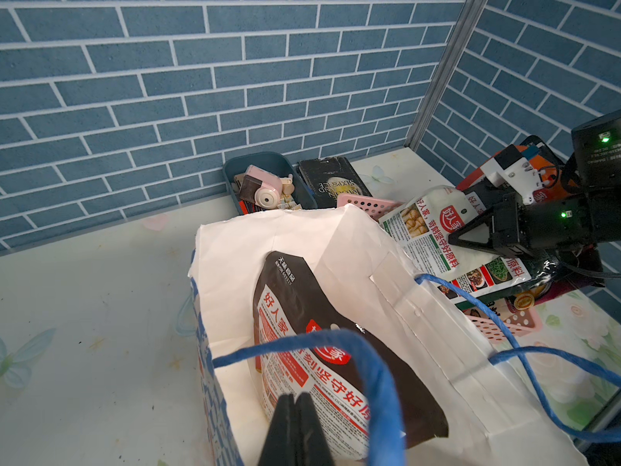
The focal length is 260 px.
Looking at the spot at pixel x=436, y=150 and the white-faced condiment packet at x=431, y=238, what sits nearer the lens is the white-faced condiment packet at x=431, y=238.
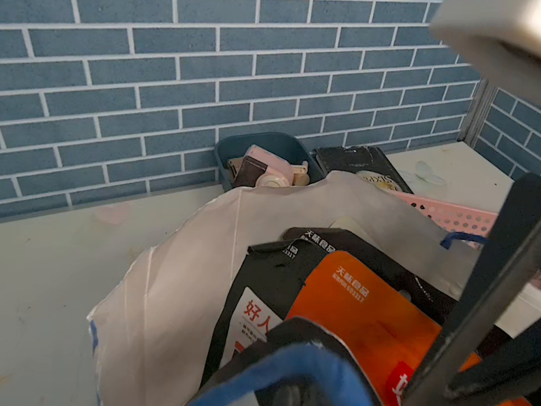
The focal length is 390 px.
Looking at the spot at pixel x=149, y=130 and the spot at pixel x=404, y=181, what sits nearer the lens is the spot at pixel x=149, y=130.
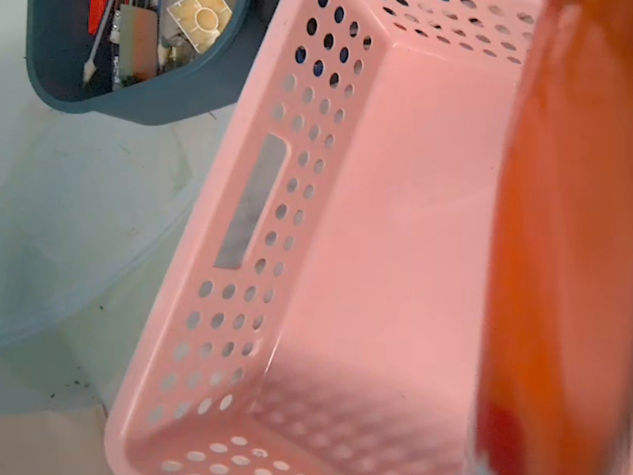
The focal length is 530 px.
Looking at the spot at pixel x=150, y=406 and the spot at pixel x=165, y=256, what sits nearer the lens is the spot at pixel x=150, y=406.
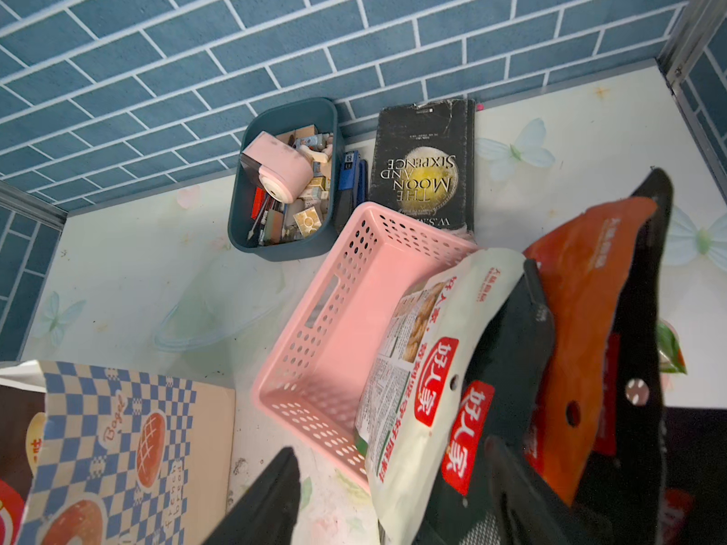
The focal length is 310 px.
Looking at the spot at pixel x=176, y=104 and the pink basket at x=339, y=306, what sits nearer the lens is the pink basket at x=339, y=306.
